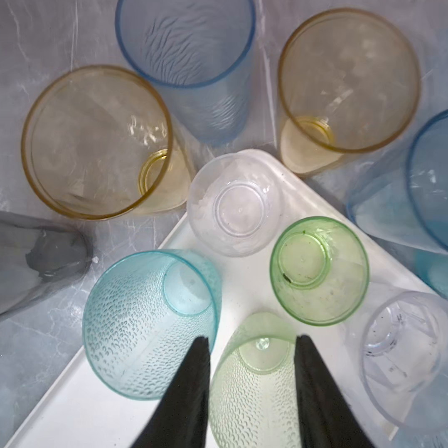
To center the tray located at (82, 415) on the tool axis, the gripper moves 16.2cm left and 20.7cm down.
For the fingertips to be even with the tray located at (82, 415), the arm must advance 8.5cm.
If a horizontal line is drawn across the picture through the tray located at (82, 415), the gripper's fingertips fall above it.
